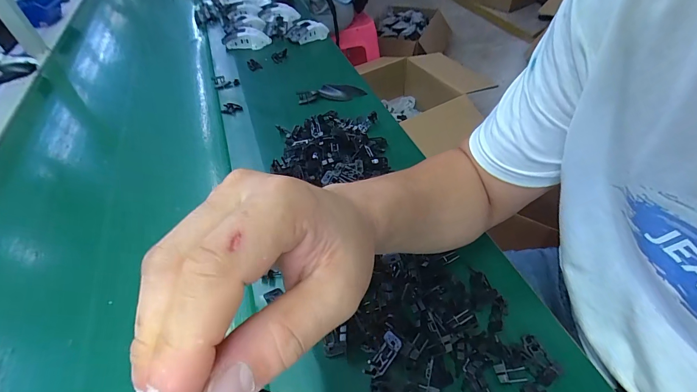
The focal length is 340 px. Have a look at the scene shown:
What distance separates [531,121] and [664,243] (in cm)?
13.4

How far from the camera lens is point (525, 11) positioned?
207.1 centimetres

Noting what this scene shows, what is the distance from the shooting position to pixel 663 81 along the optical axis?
8.64 inches

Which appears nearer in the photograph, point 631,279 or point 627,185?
point 627,185

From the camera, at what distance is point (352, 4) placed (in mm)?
1288

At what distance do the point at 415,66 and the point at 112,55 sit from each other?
1.00 metres

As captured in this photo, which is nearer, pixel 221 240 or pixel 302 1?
pixel 221 240

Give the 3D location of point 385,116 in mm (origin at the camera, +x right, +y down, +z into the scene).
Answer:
(66, -142, 609)

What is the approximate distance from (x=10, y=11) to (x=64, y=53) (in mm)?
230

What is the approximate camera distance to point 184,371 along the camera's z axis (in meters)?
0.10

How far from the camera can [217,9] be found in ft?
2.97

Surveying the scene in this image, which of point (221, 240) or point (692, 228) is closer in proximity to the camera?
point (221, 240)

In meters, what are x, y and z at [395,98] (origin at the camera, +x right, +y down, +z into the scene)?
(0.195, -0.402, 1.398)

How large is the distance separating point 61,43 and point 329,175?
1.03 metres

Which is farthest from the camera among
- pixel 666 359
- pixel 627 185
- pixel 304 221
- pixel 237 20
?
pixel 237 20

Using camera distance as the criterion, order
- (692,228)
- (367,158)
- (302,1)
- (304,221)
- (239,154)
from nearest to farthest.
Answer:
(304,221) → (692,228) → (367,158) → (239,154) → (302,1)

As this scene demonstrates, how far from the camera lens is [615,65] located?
9.32 inches

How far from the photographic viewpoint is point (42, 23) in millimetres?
917

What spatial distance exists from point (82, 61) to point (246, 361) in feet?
3.71

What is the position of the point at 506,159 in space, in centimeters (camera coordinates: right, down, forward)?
(15.1, -3.5, 32.6)

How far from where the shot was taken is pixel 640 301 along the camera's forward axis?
0.30m

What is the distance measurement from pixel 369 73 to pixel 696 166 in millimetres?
1156

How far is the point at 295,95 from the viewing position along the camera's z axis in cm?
65.1
